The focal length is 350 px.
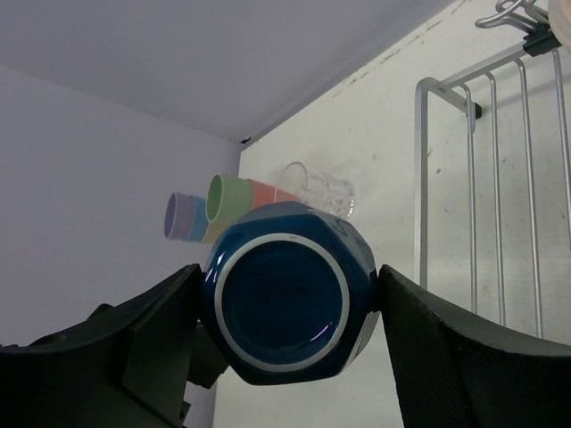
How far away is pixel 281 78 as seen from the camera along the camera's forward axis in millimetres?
654

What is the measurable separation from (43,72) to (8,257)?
0.368 metres

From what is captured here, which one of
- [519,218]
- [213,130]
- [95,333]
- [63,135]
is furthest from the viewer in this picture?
[213,130]

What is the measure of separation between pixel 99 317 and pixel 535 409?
3.68 inches

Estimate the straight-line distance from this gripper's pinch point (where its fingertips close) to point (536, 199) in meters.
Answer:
0.261

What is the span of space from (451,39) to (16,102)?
0.782 metres

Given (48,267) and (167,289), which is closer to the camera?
(167,289)

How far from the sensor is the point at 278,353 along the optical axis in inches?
4.51

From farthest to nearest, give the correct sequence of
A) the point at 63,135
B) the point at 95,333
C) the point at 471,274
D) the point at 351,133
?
the point at 63,135, the point at 351,133, the point at 471,274, the point at 95,333

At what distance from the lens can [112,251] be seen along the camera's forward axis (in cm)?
74.3

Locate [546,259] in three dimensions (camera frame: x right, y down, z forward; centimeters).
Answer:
(20.8, 3.2, 28.4)

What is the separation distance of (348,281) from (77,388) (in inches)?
3.12

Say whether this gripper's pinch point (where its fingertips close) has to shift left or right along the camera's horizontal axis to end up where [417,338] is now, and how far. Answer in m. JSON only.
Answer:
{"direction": "right", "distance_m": 0.038}

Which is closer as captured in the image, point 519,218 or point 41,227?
point 519,218

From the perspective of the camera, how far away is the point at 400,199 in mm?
429

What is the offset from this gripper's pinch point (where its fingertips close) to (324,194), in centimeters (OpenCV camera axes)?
(4.4, -5.1, 32.0)

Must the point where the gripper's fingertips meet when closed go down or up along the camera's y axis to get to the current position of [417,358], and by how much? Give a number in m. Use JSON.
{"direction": "down", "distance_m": 0.022}

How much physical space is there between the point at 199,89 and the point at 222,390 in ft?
2.077

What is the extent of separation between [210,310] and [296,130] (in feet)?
1.952

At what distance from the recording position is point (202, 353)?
22.8 cm

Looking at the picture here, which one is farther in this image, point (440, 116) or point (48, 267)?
point (48, 267)

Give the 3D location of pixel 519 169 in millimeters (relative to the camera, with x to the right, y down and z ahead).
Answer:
(206, -45, 315)

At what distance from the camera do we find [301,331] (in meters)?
0.116

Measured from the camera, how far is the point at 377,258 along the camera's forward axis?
44.2 cm

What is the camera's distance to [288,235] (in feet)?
0.379

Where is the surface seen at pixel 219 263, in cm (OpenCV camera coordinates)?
(-2.5, 1.5, 12.0)

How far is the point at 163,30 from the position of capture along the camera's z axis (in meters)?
0.553
